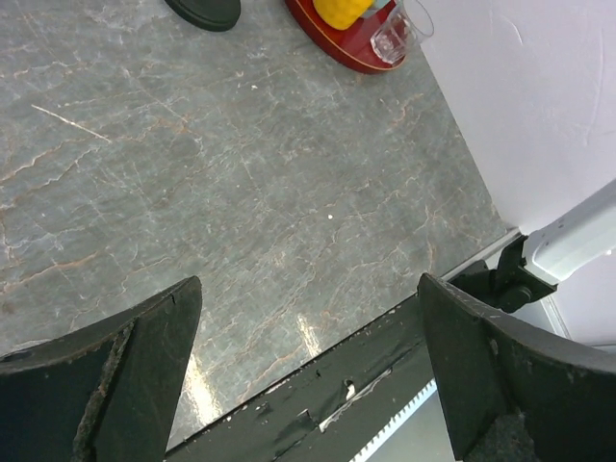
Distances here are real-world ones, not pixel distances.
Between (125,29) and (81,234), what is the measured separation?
0.247 meters

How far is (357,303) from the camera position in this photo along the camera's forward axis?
0.496 m

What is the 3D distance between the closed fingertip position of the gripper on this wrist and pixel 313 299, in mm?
314

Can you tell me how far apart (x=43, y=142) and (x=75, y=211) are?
6.9 centimetres

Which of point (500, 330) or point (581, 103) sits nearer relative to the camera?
point (500, 330)

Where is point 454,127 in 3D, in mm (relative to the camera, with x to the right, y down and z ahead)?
(305, -227, 812)

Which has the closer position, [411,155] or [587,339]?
[411,155]

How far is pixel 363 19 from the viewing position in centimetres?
72.0

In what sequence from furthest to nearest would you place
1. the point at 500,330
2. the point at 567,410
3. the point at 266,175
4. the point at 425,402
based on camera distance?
1. the point at 425,402
2. the point at 266,175
3. the point at 500,330
4. the point at 567,410

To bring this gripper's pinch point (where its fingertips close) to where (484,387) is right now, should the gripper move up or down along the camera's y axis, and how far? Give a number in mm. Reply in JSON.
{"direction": "down", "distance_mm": 19}

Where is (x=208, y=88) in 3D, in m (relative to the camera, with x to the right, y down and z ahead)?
(-0.130, -0.178, 0.463)

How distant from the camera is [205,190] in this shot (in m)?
0.418

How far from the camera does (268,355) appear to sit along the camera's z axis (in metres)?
0.401

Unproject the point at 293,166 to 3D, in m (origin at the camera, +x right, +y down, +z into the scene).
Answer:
(-0.027, -0.087, 0.504)

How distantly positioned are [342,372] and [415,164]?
40.0 cm

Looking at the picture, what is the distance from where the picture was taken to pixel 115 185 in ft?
1.192

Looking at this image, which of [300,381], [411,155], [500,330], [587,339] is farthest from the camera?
[587,339]

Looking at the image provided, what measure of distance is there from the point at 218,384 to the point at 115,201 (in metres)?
0.202

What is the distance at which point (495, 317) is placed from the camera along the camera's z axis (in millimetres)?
97

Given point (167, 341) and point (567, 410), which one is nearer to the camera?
point (567, 410)

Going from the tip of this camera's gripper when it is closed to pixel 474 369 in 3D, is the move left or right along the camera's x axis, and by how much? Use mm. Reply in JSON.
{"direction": "right", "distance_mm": 43}

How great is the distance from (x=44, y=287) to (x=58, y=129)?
0.488 feet

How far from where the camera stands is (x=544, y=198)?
0.778 metres

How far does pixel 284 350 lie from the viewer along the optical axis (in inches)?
16.31

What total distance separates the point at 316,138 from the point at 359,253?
17.8 centimetres

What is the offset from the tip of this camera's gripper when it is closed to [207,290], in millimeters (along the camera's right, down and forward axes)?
(-107, 40, 236)

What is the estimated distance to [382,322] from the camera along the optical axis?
510 millimetres
